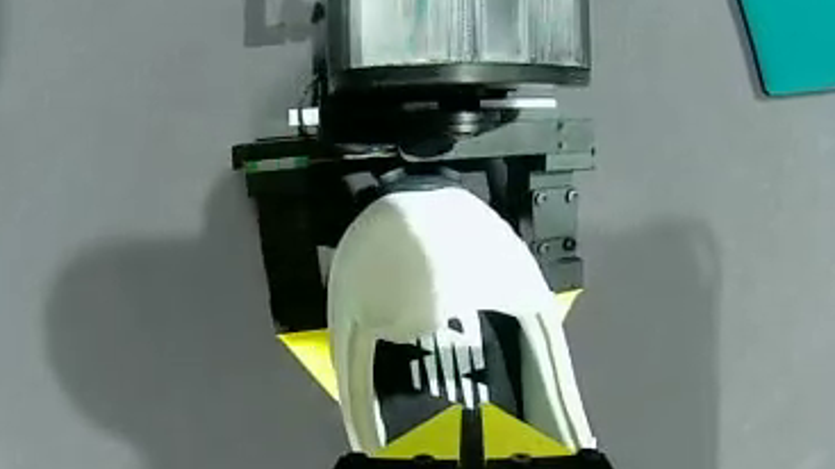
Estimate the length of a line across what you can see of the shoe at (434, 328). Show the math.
Actual size ≈ 6.8 cm
Edge pixels: (333, 345), (560, 309)
Apparent size = √((560 − 333)² + (345 − 309)²) = 230 px
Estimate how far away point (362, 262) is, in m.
0.130
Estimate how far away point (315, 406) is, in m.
0.216
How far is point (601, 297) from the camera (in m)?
0.249
